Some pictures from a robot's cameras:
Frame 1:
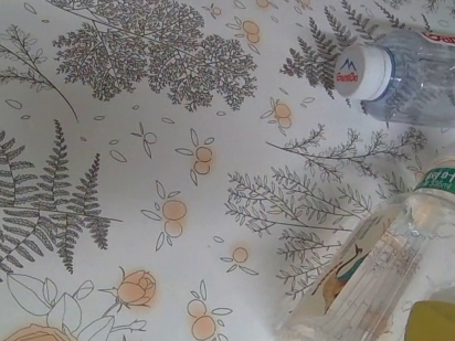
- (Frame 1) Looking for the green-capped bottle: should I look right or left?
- right
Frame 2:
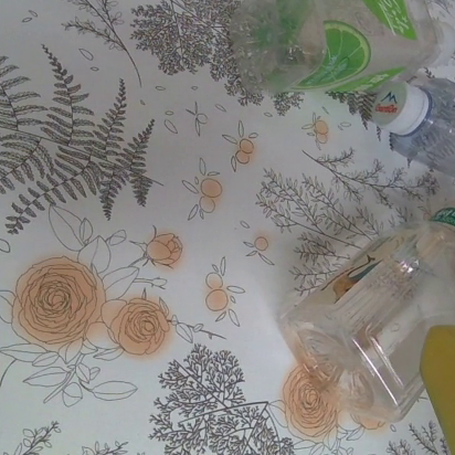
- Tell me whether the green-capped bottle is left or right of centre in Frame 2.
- right
